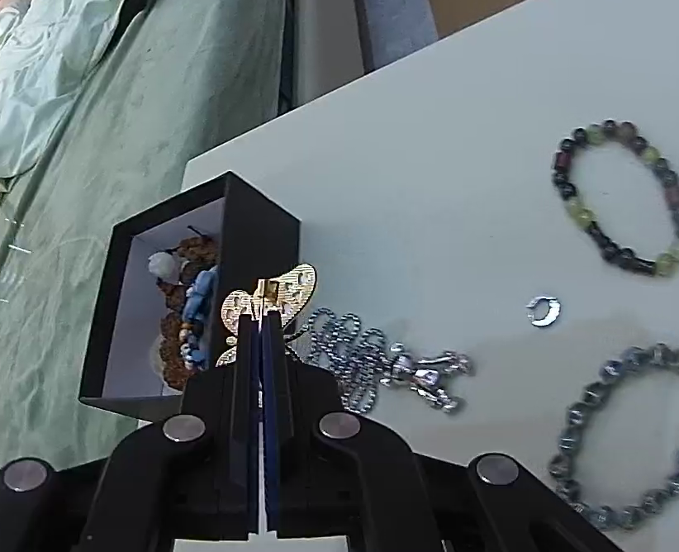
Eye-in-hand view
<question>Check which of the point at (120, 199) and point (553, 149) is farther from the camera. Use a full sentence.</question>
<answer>Between the point at (120, 199) and point (553, 149), the object deeper in the scene is the point at (120, 199).</answer>
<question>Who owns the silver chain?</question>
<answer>Can't tell from the photo</answer>
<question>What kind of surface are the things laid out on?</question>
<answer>A smooth white tabletop</answer>
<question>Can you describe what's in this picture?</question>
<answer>A black gripper holds a gold butterfly ornament above a white table with beaded bracelets, a silver chain with a bear-like pendant, a small silver ring-shaped piece and an open black box holding more beaded items.</answer>
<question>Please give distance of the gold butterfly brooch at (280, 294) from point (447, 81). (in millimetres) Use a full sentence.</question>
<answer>The gold butterfly brooch at (280, 294) and point (447, 81) sit about 190 mm from each other.</answer>
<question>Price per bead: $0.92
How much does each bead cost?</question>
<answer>$0.92</answer>
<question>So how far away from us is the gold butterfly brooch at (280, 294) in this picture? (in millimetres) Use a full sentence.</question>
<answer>In camera coordinates, the gold butterfly brooch at (280, 294) has a depth of 133 mm.</answer>
